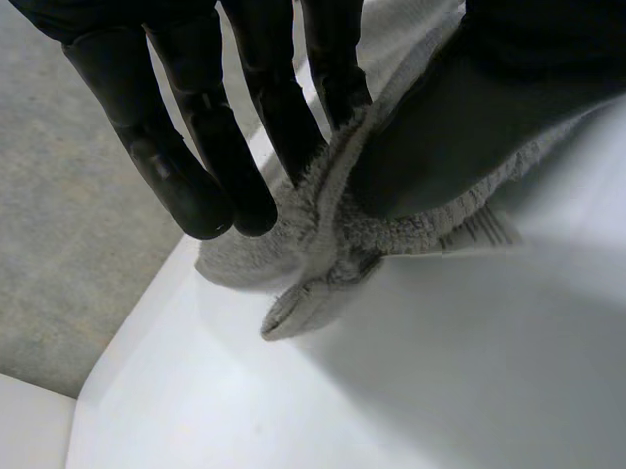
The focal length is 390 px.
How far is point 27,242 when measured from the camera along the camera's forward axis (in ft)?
1.678

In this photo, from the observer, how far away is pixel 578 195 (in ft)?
0.442

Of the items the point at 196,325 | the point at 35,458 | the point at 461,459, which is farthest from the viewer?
the point at 35,458

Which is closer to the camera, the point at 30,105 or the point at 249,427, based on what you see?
the point at 249,427

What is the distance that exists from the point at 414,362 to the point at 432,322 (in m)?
0.017

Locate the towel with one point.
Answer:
[334, 247]

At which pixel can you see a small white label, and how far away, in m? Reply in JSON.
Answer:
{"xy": [479, 231], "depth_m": 0.160}

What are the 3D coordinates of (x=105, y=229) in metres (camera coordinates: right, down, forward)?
(-0.291, -0.007, 0.550)

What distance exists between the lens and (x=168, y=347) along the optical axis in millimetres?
362

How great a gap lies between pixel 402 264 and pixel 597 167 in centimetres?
8.3

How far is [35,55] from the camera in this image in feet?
1.603

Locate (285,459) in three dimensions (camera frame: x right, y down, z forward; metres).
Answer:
(-0.012, 0.098, 0.169)

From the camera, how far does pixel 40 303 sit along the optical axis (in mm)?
528

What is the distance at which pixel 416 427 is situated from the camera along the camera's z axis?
0.132 meters

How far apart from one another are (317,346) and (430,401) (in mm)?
74

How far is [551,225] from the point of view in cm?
13.6

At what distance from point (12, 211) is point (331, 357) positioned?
51.2cm

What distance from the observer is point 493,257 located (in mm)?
147
